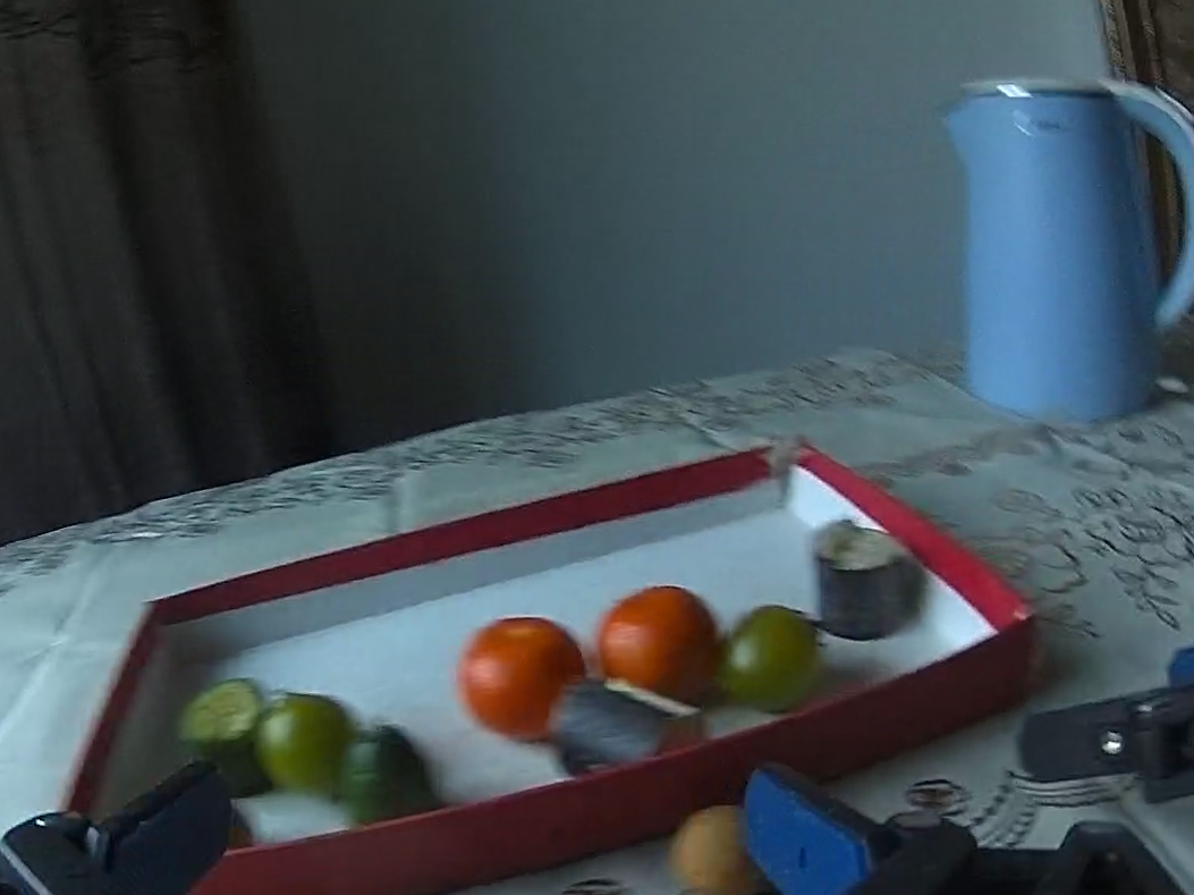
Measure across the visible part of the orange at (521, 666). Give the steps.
Real span ≈ 4.0 cm
Endpoints: (484, 725), (550, 622)
Span in the image = √((550 - 484)² + (725 - 622)²) = 122 px
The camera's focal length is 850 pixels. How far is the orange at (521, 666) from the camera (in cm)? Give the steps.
Distance from the camera = focal length × real span / span in the image = 850 × 4.0 / 122 = 27.9 cm
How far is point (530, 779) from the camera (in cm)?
26.4
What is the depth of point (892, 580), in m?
0.286
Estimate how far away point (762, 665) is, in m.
0.258
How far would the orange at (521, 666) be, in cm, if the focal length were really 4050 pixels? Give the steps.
Distance from the camera = focal length × real span / span in the image = 4050 × 4.0 / 122 = 132.8 cm
